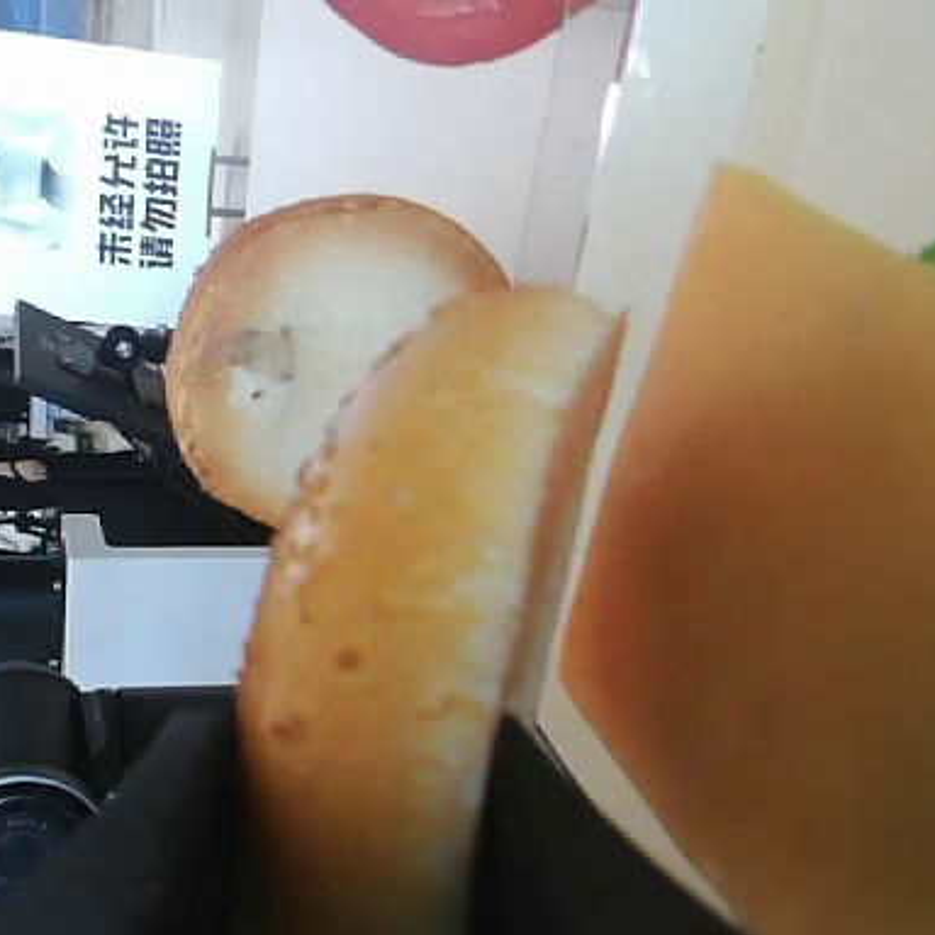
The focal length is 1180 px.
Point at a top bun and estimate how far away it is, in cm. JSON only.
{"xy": [320, 286], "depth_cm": 30.3}
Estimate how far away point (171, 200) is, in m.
3.056
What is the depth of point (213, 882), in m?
0.102
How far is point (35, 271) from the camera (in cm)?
304.9
